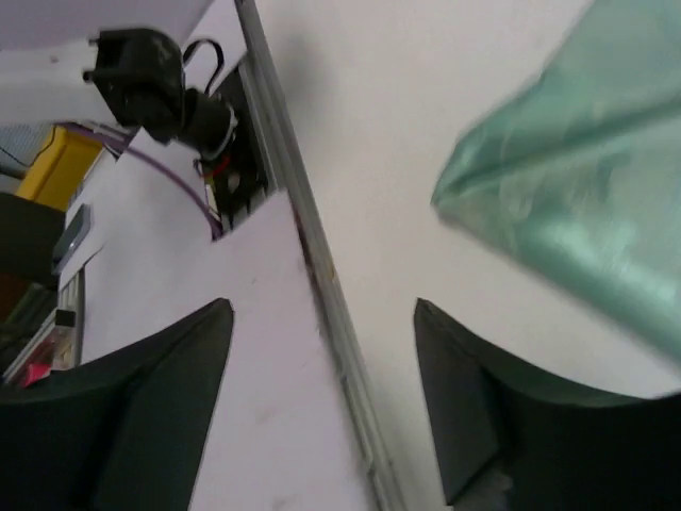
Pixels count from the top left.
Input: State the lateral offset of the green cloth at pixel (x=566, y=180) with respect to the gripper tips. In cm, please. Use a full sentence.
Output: To be in line with the green cloth, the fingertips should slide 12.9 centimeters to the right.
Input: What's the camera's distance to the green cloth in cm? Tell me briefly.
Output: The depth of the green cloth is 22.5 centimeters.
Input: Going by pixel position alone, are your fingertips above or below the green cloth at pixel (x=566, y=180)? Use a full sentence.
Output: The fingertips appear below the green cloth at pixel (x=566, y=180) in the image.
